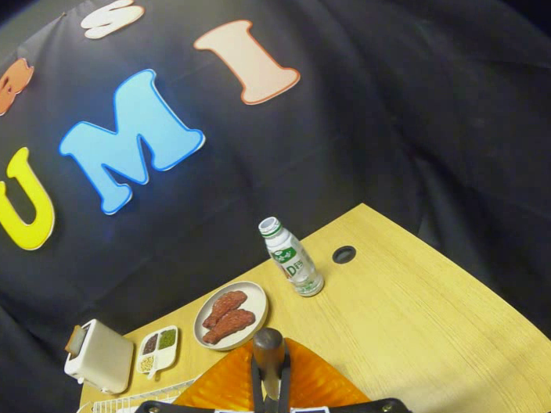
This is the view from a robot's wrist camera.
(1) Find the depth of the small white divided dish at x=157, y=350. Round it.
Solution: 50 cm
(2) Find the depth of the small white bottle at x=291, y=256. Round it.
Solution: 44 cm
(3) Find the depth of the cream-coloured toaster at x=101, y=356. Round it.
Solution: 43 cm
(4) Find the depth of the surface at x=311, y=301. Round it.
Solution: 47 cm
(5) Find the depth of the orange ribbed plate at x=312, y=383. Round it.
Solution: 8 cm
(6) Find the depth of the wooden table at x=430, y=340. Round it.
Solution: 27 cm
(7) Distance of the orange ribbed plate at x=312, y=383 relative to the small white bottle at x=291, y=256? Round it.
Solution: 35 cm
